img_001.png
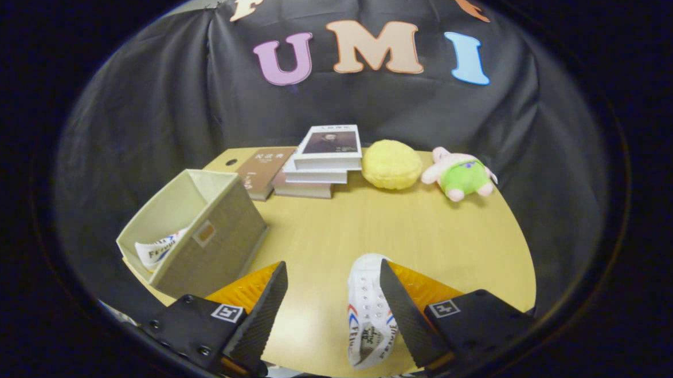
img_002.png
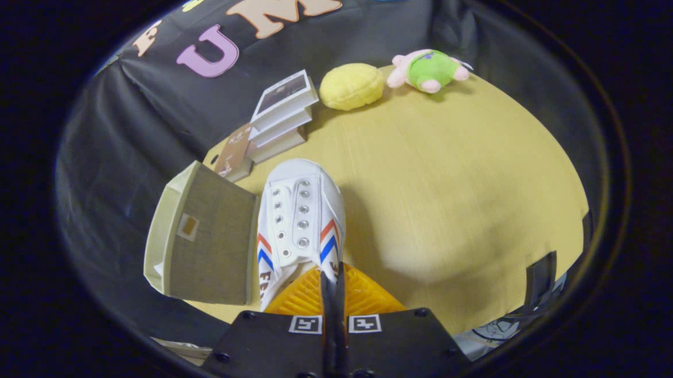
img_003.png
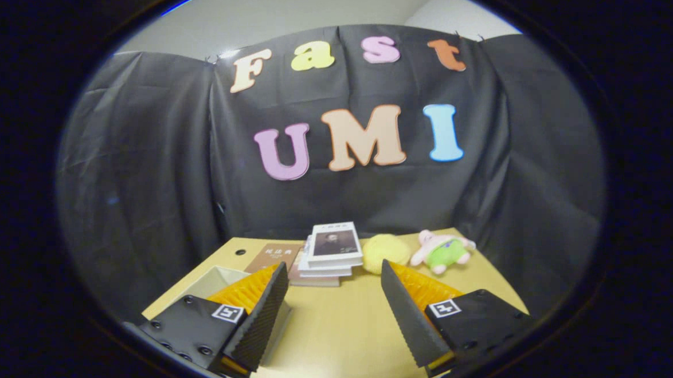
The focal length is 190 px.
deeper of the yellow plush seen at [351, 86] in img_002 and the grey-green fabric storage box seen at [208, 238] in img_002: the yellow plush
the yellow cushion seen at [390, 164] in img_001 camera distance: 17.5 inches
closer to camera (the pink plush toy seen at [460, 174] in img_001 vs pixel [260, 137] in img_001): the pink plush toy seen at [460, 174] in img_001
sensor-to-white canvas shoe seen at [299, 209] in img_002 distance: 6.0 inches
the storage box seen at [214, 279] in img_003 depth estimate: 14.7 inches
